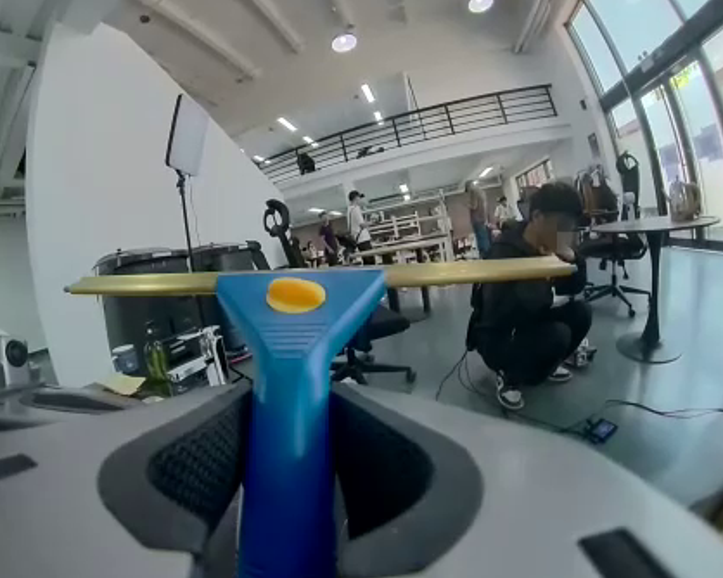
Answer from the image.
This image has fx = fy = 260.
the point at (x=457, y=364) range from camera:
177cm
camera range gap the point at (x=179, y=38) over the point at (x=478, y=362):
143cm
the point at (x=206, y=49) depth (from camera):
380cm
the point at (x=241, y=66) range from camera:
467cm
the point at (x=187, y=56) observed depth:
375cm
